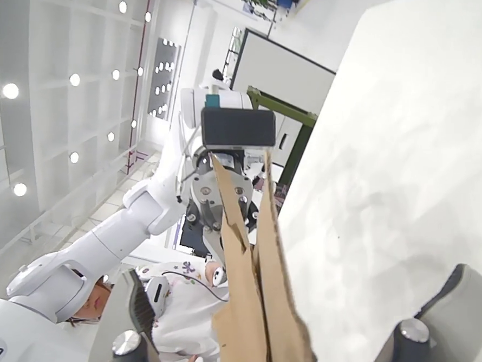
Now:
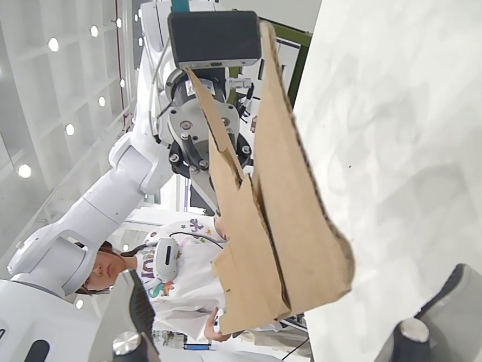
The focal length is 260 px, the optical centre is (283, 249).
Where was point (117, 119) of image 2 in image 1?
[123, 154]
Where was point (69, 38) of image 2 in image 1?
[91, 76]
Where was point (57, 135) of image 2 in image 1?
[60, 161]
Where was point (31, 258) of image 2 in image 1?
[32, 282]
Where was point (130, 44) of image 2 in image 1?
[148, 91]
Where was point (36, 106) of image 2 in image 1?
[46, 131]
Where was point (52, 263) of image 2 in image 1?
[51, 289]
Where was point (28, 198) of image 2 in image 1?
[17, 216]
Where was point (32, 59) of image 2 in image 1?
[52, 89]
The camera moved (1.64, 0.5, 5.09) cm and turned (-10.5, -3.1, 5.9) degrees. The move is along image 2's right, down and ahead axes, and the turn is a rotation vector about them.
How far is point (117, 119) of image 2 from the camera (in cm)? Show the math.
Match in image 1: (123, 154)
Lens distortion: too large to triangulate
Depth: about 588.3 cm
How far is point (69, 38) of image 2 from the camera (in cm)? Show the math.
Match in image 1: (91, 76)
Lens distortion: too large to triangulate
Depth: about 419.4 cm
